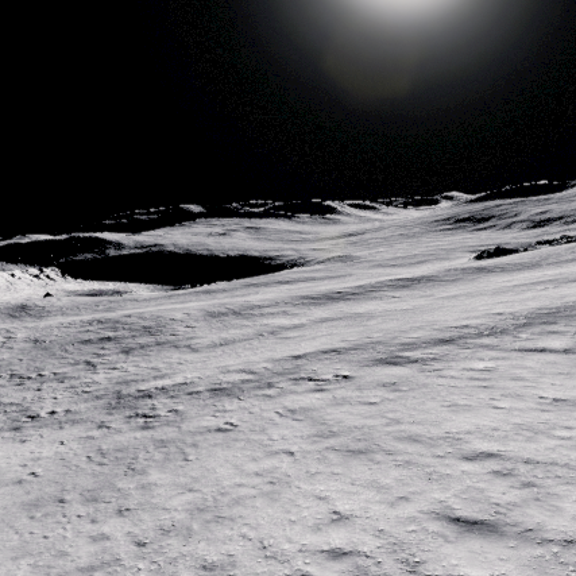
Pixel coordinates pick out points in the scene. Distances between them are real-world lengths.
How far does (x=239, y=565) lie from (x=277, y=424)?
7102 millimetres

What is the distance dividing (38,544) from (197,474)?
3.97m

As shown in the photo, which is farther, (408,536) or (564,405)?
(564,405)

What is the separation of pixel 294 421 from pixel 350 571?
7801 millimetres

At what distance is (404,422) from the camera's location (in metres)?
12.7

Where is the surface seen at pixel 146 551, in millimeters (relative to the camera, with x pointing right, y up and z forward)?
(-2984, -5605, 8841)

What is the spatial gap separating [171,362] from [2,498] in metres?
18.1

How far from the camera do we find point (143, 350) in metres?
37.4

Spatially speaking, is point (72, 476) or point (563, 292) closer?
point (72, 476)

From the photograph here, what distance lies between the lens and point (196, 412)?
18209mm

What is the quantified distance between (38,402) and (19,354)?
17148 mm

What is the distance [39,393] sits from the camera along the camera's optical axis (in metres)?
28.6

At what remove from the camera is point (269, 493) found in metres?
10.1

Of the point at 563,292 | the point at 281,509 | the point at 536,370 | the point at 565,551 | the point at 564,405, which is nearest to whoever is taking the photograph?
the point at 565,551

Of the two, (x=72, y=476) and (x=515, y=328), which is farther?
(x=515, y=328)

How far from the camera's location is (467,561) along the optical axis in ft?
21.7

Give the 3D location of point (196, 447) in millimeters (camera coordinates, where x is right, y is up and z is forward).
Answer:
(-3039, -5394, 14192)

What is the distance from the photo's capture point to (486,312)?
27.5 meters

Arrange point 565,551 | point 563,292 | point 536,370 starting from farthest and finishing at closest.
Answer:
1. point 563,292
2. point 536,370
3. point 565,551

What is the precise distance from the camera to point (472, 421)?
11877mm

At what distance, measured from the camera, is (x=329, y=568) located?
7.10 metres

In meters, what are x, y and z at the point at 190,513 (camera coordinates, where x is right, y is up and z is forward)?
(-2.30, -5.42, 9.99)

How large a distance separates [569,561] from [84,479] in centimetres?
1320
